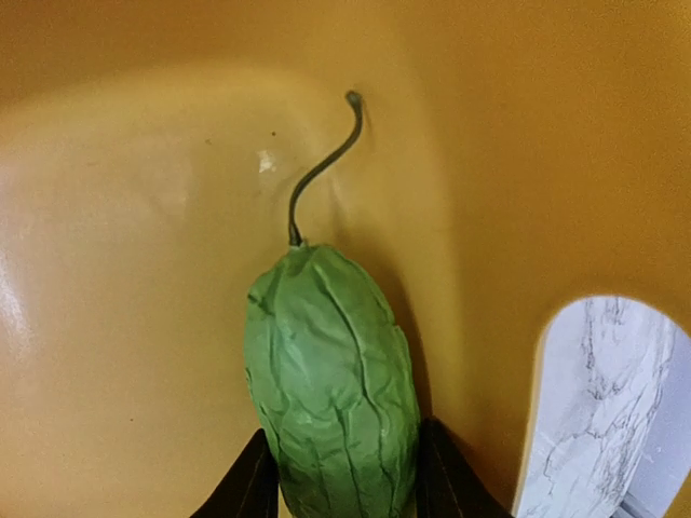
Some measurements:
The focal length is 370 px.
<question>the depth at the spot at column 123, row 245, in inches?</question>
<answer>3 in</answer>
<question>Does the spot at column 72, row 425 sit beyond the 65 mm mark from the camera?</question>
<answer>Yes</answer>
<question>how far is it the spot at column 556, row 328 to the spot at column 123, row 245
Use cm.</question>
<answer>16 cm</answer>
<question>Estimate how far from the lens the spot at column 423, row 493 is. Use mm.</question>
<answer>62 mm</answer>
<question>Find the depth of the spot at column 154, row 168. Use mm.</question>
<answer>85 mm</answer>
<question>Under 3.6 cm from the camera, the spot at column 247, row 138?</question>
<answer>No</answer>
